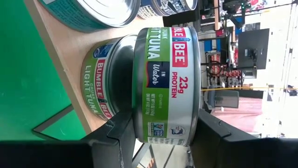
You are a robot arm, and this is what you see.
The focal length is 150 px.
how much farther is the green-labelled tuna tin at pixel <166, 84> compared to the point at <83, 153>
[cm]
Around 4.0 centimetres deeper.
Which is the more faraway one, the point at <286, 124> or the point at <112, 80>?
The point at <286, 124> is the more distant one.
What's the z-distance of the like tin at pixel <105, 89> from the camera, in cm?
Its depth is about 10.9 centimetres.
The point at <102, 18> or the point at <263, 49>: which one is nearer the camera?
The point at <102, 18> is nearer the lens.
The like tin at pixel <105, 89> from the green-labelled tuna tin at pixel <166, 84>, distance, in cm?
About 5.3 centimetres, straight-line.
